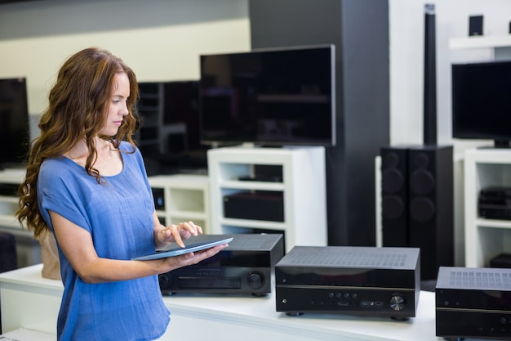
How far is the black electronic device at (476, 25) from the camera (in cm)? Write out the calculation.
Edge pixels: (476, 15), (476, 35)
Real size ≈ 10.9 cm
Apparent size = 35 − 15 = 20 px
Focal length ≈ 730 px
Distance = focal length × real size ÷ apparent size = 730 × 10.9 ÷ 20 = 397.9 cm
